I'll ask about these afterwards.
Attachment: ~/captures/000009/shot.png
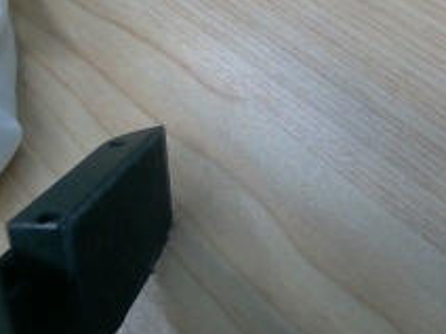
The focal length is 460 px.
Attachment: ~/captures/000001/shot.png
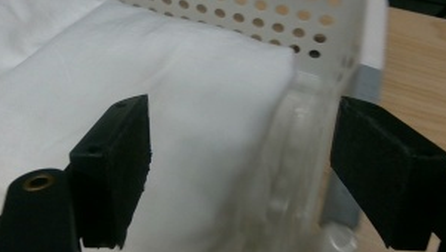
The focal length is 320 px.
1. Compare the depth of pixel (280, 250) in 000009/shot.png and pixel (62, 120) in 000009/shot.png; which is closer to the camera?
pixel (280, 250) in 000009/shot.png
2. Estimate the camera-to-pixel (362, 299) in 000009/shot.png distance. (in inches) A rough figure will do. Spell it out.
four inches
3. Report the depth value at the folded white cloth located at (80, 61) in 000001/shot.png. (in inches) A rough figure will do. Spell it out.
seven inches
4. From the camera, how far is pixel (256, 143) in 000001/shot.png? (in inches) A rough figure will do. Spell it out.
six inches
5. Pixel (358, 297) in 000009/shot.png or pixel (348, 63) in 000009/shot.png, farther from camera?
pixel (348, 63) in 000009/shot.png
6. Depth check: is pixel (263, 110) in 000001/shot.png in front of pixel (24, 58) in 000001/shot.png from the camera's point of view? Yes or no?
yes
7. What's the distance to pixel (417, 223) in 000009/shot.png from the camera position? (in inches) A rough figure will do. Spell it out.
four inches
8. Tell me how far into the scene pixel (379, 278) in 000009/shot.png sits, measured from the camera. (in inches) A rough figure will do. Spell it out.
four inches
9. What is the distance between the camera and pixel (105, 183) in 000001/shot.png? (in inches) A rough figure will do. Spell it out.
three inches
